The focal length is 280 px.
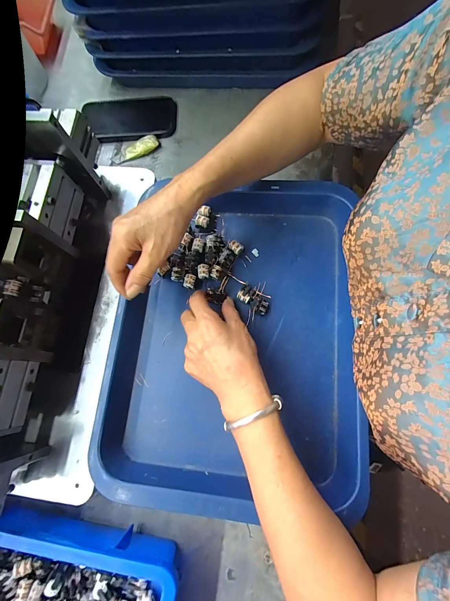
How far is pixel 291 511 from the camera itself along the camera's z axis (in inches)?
8.60

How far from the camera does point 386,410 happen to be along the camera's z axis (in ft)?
0.63

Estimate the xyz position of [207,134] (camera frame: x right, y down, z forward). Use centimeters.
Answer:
(-3.1, -29.1, 49.2)

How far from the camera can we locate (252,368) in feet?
0.89

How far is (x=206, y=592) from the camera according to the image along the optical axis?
0.32m

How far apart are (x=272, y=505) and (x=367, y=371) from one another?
0.13 meters

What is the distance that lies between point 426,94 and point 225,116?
1.224 ft

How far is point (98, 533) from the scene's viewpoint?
1.052 feet

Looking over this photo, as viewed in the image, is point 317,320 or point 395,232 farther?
point 317,320

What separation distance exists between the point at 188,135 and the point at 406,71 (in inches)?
14.71

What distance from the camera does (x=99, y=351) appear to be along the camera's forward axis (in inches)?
14.15

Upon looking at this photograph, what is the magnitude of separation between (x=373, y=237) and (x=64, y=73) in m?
0.67

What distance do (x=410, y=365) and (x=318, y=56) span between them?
1.635 feet

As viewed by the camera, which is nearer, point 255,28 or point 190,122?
point 255,28

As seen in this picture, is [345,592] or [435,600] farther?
[345,592]

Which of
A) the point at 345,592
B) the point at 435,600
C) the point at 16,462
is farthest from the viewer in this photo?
the point at 16,462

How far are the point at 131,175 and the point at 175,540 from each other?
49.2 centimetres

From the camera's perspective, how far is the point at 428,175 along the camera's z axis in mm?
180

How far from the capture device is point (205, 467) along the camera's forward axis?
32.2cm

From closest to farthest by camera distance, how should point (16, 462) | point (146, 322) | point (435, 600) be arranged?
point (435, 600)
point (16, 462)
point (146, 322)

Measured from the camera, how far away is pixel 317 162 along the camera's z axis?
17.43 inches

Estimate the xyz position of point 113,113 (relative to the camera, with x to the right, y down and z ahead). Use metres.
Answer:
(-0.195, -0.328, 0.493)

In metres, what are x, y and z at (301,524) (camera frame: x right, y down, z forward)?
(0.058, 0.168, 0.212)
